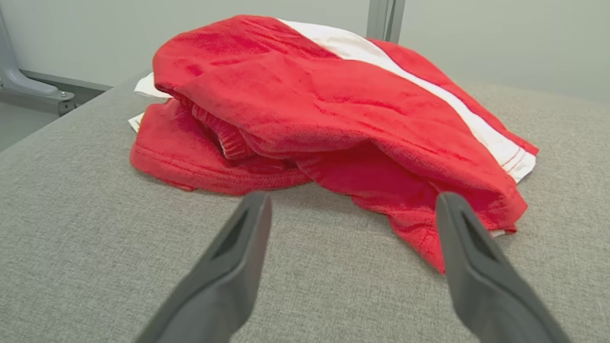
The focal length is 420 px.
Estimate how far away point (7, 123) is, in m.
0.970
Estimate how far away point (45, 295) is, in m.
0.224
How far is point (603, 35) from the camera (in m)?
0.681
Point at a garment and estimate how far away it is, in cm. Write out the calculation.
Location: (307, 105)
Opposite edges: (153, 72), (516, 189)
Apparent span = √((516 − 153)² + (189 − 72)²) = 381 px
Physical span ≈ 23.4 cm
Depth = focal length × physical span / apparent span = 420 × 23.4 / 381 = 25.8 cm
